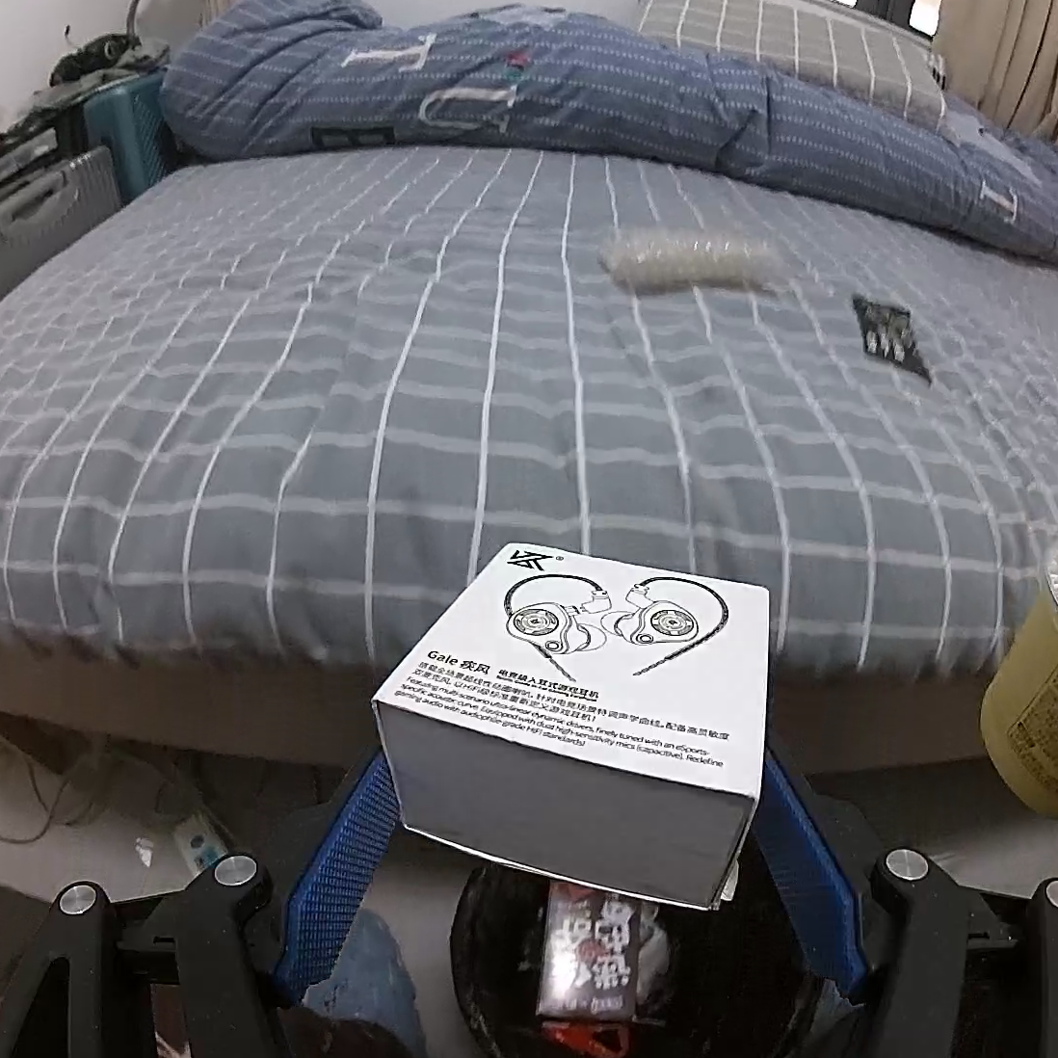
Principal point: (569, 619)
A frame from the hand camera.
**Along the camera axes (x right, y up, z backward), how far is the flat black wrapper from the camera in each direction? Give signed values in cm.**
(26.9, 22.5, -40.4)

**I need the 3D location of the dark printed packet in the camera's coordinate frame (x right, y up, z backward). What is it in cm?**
(2.3, -32.5, -49.4)

